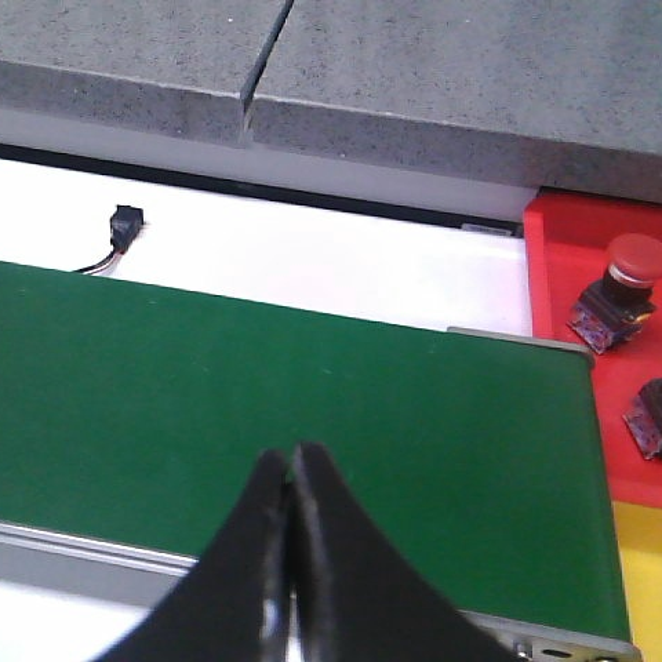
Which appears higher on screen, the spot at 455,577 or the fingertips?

The fingertips.

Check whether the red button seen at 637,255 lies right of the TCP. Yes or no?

Yes.

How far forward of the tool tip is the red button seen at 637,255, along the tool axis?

About 29.6 cm.

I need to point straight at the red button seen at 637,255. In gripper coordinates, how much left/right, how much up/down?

Right: 20.4 cm, down: 3.9 cm.

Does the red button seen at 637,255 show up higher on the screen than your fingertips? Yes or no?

Yes.

